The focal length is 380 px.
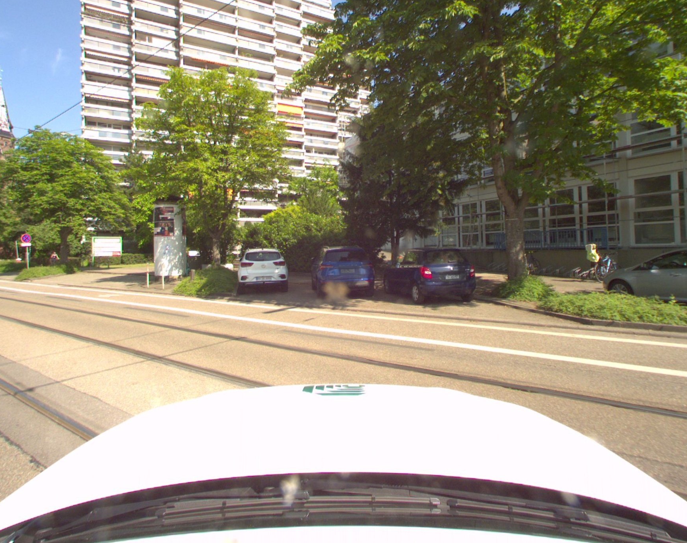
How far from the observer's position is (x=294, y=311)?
950cm

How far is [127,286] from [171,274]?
2.74 m

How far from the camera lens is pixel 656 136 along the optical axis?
15.8 meters

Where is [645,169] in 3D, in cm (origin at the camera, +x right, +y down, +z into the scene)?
(1230, -417, 1590)

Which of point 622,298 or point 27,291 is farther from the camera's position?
point 27,291

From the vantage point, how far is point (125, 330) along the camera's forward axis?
7.30 meters

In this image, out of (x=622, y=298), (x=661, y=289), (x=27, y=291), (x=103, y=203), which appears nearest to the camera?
(x=622, y=298)

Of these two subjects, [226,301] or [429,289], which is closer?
[429,289]

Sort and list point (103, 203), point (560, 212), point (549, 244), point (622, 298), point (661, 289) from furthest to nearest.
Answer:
point (103, 203) → point (560, 212) → point (549, 244) → point (661, 289) → point (622, 298)

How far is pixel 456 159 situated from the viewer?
14.2 m

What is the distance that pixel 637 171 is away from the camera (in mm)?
16160

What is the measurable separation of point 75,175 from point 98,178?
5.68 ft

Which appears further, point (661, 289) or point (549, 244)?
point (549, 244)

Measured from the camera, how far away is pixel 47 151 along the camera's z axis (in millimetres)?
26318

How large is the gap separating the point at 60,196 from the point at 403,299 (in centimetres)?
2520

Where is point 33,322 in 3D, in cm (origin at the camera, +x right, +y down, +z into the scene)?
(-695, 111, 843)

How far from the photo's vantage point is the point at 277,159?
1638 centimetres

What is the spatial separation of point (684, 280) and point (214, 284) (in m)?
13.0

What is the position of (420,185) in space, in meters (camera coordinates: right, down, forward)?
(3.10, -3.47, 15.45)

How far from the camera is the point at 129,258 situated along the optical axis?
128 feet

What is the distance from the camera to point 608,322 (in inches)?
287

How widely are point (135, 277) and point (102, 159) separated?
12.1 metres

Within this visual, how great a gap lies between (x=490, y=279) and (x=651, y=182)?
29.0 feet
